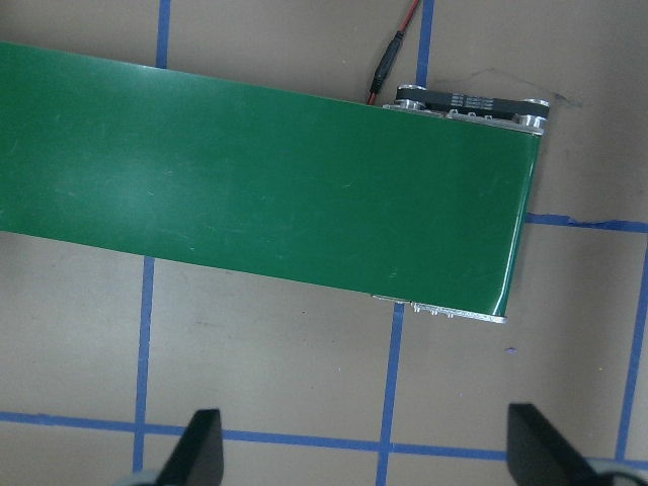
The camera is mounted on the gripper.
- which one is more distant the point at (x=518, y=400) or the point at (x=217, y=469)
Answer in a sentence.
- Measured from the camera, the farther of the point at (x=518, y=400) and the point at (x=217, y=469) is the point at (x=518, y=400).
- distance from the point at (x=340, y=77) to the point at (x=518, y=400)? Answer in a sentence.
- The distance from the point at (x=340, y=77) to the point at (x=518, y=400) is 36.1 centimeters.
- i need the depth for the point at (x=537, y=35)
Answer in a sentence.
- Seen from the camera, the point at (x=537, y=35) lies at a depth of 43.5 centimeters.
- What distance is the point at (x=5, y=61) from the camera at? Answer in a sentence.
- From the viewpoint of this photo, the point at (x=5, y=61) is 37.1 centimeters away.
